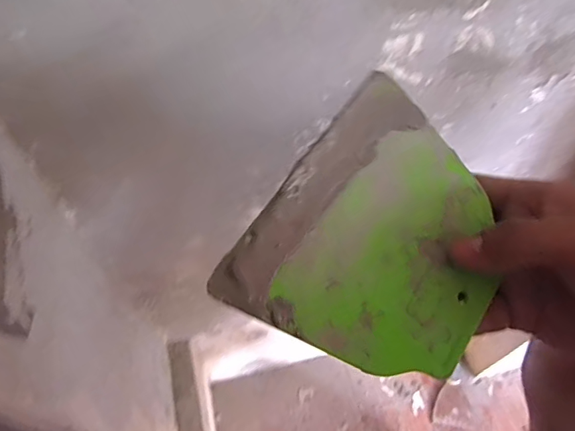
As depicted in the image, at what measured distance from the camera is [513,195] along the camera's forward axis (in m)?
0.228

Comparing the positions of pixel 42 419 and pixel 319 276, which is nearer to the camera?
pixel 319 276

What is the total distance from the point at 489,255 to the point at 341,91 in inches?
9.75

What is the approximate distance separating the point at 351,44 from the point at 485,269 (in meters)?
0.235

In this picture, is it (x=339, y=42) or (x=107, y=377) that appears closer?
(x=339, y=42)

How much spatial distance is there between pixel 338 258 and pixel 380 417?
101.7 cm

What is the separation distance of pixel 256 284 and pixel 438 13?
287mm

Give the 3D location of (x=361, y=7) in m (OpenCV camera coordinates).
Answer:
(0.054, -0.152, 0.339)

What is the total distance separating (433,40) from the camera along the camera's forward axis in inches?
15.04

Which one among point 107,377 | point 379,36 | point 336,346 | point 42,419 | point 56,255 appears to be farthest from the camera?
point 107,377

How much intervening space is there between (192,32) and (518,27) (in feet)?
0.903

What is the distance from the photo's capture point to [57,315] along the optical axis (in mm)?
391

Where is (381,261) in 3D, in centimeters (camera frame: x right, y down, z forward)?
(4.1, 2.0, 20.1)

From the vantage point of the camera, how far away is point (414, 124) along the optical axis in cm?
21.8

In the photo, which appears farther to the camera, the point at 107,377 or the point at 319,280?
the point at 107,377

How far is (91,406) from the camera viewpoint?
416 millimetres

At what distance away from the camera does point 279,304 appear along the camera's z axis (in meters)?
0.186

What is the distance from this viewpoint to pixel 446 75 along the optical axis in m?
0.424

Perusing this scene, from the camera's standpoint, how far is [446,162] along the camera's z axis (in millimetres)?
218

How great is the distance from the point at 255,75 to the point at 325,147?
0.194 metres

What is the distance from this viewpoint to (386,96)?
8.60 inches

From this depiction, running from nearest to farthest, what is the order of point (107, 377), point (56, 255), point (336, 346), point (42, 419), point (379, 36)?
point (336, 346), point (42, 419), point (379, 36), point (56, 255), point (107, 377)

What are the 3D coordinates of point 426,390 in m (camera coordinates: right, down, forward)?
(0.336, 0.424, 1.110)
